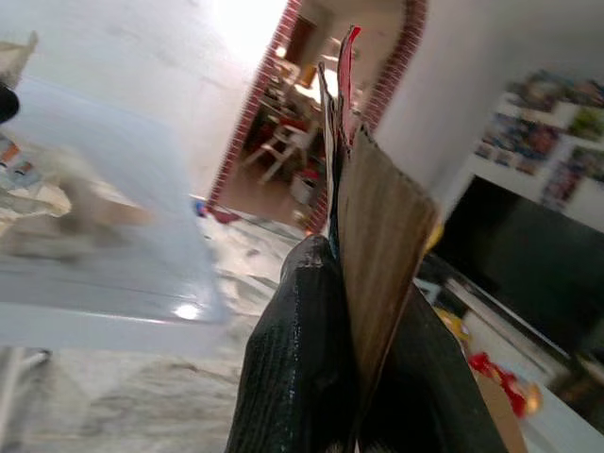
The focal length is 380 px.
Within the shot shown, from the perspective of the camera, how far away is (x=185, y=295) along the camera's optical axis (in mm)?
392

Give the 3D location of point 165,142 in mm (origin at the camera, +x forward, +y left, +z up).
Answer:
(909, 324, 193)

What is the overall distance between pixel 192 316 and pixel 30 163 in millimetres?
214

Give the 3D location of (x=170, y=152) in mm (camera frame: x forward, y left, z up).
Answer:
(862, 296, 159)

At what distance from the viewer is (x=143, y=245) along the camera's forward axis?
0.438m

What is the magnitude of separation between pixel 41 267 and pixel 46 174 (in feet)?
0.346

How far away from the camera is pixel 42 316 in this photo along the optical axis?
297 mm

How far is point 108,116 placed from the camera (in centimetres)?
91.3

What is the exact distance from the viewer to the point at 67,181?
0.391 metres

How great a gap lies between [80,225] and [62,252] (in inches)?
1.47

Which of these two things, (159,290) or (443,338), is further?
(159,290)

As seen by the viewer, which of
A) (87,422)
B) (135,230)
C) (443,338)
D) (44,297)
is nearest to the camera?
(443,338)

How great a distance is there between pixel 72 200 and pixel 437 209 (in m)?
0.409

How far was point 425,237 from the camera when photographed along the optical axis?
0.201 feet

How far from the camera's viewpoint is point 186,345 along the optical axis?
363mm

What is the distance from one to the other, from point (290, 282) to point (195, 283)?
37.2 cm

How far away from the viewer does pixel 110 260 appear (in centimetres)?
38.5

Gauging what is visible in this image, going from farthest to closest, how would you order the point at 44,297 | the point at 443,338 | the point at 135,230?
the point at 135,230
the point at 44,297
the point at 443,338

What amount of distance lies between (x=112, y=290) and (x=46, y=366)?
0.937 m

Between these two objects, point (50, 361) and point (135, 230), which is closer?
point (135, 230)

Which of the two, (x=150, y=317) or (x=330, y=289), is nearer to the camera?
(x=330, y=289)

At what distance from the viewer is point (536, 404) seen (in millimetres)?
944

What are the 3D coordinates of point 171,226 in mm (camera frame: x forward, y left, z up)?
(515, 176, -4)
